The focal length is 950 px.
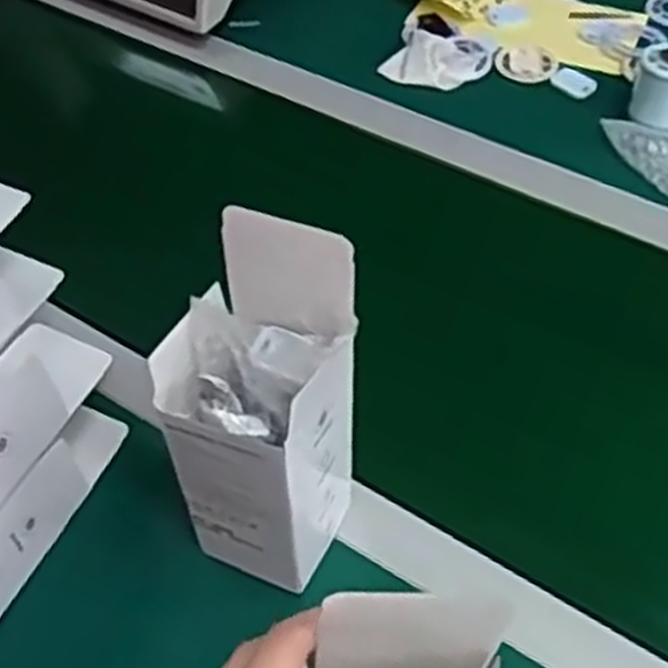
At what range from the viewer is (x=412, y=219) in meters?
0.854

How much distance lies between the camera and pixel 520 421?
82.6 centimetres

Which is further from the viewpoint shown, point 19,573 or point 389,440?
point 389,440

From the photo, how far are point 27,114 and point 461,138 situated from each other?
682 millimetres

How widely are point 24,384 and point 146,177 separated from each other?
2.023ft

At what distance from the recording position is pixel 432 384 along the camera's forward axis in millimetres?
850

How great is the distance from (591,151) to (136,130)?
1.819 feet

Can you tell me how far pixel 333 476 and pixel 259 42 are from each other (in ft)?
1.744

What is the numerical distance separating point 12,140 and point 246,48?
1.674 feet

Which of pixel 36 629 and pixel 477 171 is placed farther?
pixel 477 171

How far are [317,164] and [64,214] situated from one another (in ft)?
1.441

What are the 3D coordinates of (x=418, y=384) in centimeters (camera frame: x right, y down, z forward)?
(7.5, 4.4, 85.4)

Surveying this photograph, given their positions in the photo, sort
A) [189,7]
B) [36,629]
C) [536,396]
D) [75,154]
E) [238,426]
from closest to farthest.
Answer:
[238,426], [36,629], [536,396], [189,7], [75,154]

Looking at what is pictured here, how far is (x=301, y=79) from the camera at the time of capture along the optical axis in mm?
918

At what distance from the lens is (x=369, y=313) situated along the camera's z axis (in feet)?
2.846

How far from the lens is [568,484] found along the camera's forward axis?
2.660 feet

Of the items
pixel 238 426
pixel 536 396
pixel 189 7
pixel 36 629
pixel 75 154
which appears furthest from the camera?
pixel 75 154

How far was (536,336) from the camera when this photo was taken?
0.826m

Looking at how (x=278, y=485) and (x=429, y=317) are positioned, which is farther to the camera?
(x=429, y=317)

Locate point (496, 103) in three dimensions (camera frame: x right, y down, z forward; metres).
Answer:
(0.148, -0.210, 0.865)

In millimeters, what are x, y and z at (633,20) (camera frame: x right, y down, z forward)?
(291, -305, 928)

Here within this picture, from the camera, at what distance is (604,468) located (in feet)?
2.649

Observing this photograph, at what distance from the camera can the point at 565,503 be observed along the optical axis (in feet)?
2.657
